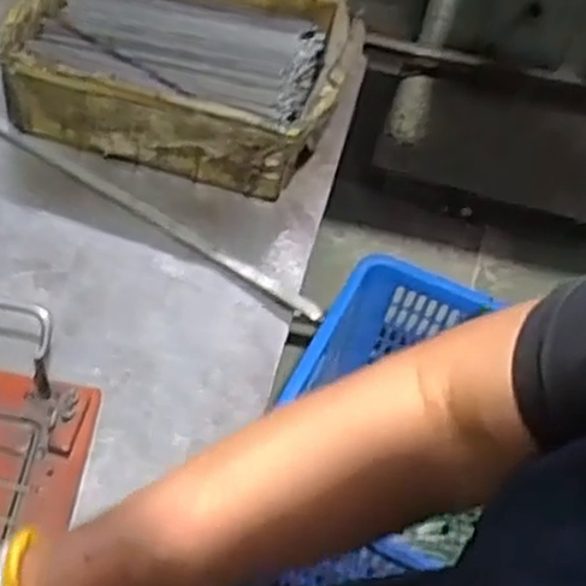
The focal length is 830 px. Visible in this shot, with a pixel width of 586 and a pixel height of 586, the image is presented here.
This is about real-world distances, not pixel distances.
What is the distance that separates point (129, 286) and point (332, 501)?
267mm

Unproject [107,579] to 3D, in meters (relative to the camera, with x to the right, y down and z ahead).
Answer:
(-0.074, 0.114, 0.323)

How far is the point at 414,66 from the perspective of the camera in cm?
181.5

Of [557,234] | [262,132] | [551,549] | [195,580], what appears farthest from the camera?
[557,234]

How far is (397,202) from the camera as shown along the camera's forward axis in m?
1.653

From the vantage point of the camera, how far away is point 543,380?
0.315 metres

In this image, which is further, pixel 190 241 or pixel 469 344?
pixel 190 241

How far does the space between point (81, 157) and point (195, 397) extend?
9.12 inches

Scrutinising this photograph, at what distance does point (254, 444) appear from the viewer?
0.362 metres

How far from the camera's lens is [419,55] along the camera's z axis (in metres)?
1.775

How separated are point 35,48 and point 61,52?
0.84 inches

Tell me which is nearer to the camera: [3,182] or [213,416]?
[213,416]

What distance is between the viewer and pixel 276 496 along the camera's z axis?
1.132 feet

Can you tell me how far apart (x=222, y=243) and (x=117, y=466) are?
0.187 m

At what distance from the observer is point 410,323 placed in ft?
3.997

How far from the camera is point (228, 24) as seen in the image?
66.7cm

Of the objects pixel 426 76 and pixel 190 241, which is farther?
pixel 426 76

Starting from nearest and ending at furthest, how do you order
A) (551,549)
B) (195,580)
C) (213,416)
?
(551,549) → (195,580) → (213,416)

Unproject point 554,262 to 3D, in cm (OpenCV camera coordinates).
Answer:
(46.8, -5.5, 160.9)

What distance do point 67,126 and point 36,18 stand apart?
9.1cm

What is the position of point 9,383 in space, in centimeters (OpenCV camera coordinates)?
(-17.3, 5.5, 48.7)

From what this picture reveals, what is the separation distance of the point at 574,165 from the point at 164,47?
4.059ft

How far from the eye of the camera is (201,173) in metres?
0.628
